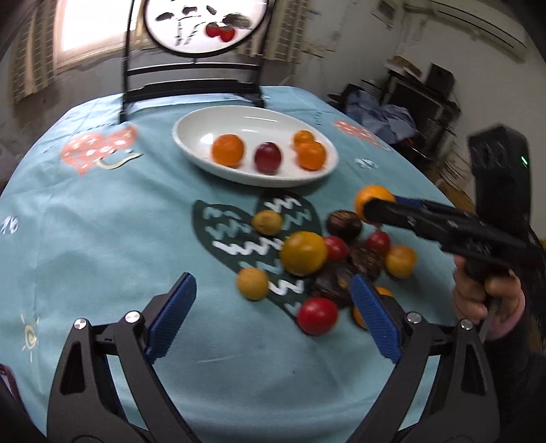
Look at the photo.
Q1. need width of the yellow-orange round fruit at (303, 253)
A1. 1.5 in

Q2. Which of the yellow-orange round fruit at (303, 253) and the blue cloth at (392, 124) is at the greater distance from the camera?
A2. the blue cloth

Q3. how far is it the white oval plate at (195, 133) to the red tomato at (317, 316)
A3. 12.4 in

